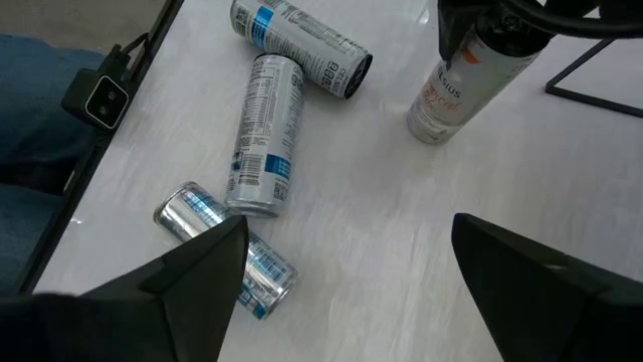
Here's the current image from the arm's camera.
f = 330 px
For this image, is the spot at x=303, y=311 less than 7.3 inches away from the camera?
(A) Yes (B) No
(B)

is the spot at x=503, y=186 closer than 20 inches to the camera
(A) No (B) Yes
(B)

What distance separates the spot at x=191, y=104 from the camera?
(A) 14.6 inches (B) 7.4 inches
(A)

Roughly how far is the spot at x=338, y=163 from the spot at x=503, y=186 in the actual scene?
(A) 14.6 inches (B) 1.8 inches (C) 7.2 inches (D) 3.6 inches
(C)

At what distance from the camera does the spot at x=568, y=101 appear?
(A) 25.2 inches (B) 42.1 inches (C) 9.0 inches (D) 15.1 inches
(D)

